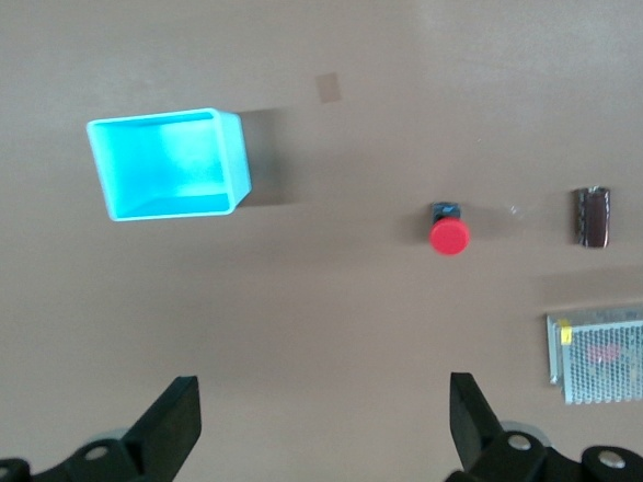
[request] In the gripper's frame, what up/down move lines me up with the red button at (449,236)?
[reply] Shift 2.8 centimetres up.
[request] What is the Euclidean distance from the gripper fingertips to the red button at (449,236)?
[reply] It's 27.6 centimetres.
